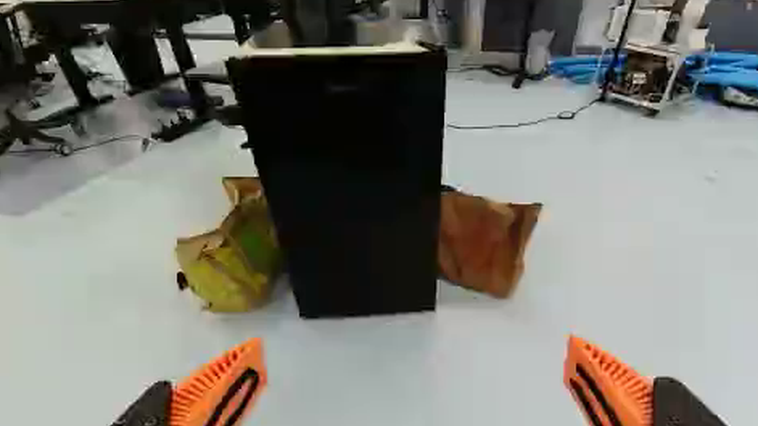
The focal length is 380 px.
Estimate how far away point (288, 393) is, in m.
1.088
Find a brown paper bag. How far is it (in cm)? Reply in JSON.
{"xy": [488, 243], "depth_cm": 132.1}
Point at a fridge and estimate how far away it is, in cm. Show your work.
Position in the image: (350, 192)
Edge pixels: (263, 187), (439, 178)
Size in the image = √((439 − 263)² + (187 − 178)²) = 176 px
Actual size ≈ 44.6 cm
Depth = focal length × actual size / size in the image = 380 × 44.6 / 176 = 96.3 cm
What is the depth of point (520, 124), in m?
2.570
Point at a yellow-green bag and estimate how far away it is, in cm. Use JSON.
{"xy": [237, 256], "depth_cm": 128.6}
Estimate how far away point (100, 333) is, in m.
1.248
